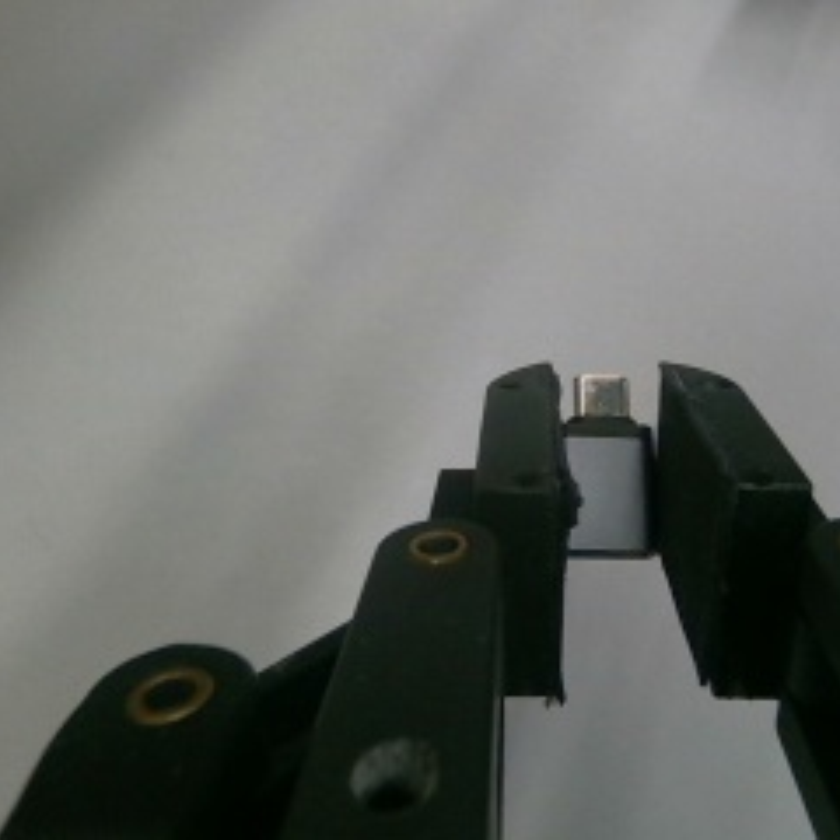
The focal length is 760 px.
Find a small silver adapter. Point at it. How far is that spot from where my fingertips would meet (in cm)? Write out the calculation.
Where the fingertips would meet: at (596, 433), depth ≈ 11.2 cm
Small silver adapter: at (603, 488), depth ≈ 9.8 cm
Forward = object depth - fingertip depth = 9.8 - 11.2 = -1.4 cm
Right of the fingertips ≈ 0.0 cm
Down from the fingertips ≈ 0.7 cm
Distance = √(forward² + right² + down²) = √((-1.4)² + 0.0² + 0.7²) = 1.6 cm
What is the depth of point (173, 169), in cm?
18.1
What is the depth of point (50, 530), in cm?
14.5
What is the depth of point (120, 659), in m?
0.14
